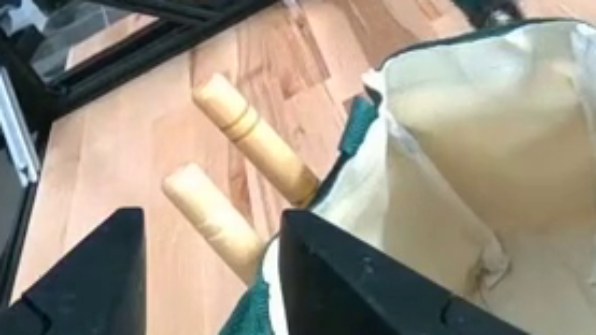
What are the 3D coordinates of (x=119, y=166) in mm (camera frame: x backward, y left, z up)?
(-650, 170, 1)

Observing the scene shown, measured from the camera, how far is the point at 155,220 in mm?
563

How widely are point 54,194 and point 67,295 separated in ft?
2.080

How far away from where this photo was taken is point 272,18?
722 mm

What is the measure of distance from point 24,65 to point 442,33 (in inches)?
17.72

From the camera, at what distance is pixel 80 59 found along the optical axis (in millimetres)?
870

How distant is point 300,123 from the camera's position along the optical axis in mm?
572

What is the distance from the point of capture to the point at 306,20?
27.12 inches

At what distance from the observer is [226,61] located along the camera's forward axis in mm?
701

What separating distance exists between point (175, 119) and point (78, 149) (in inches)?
4.88

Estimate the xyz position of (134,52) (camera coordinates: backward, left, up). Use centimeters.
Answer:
(-78.9, 19.0, 13.4)

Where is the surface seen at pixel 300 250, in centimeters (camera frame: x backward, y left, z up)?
(-9.5, 0.0, -1.1)

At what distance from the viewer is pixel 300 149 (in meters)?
0.549

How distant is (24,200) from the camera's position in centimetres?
68.4

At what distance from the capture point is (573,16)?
0.525 metres

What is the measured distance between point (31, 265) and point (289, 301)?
21.73 inches

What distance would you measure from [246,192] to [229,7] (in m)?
0.283
